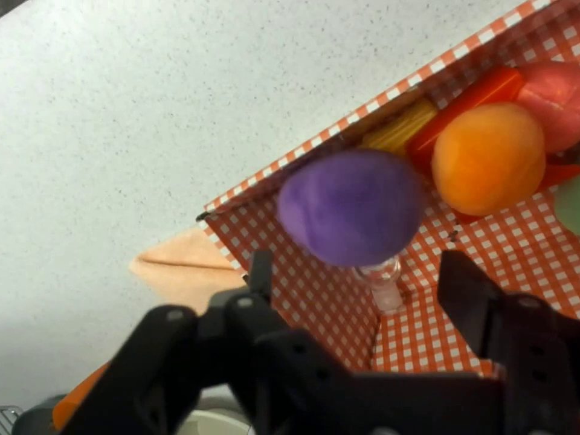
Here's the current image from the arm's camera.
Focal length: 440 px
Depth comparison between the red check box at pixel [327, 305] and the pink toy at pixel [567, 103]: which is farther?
the red check box
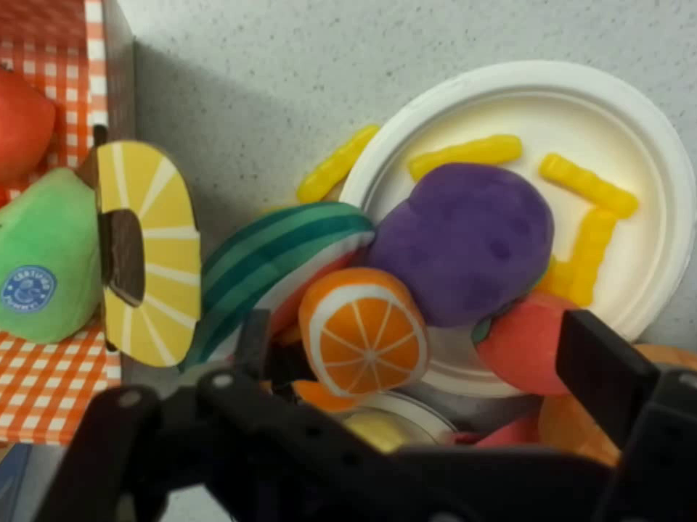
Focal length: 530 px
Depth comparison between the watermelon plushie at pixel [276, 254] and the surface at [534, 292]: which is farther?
the surface at [534, 292]
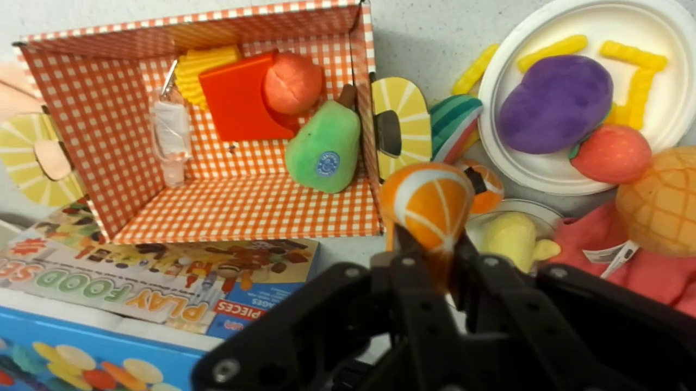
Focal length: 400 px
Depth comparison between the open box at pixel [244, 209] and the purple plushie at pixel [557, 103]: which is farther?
the open box
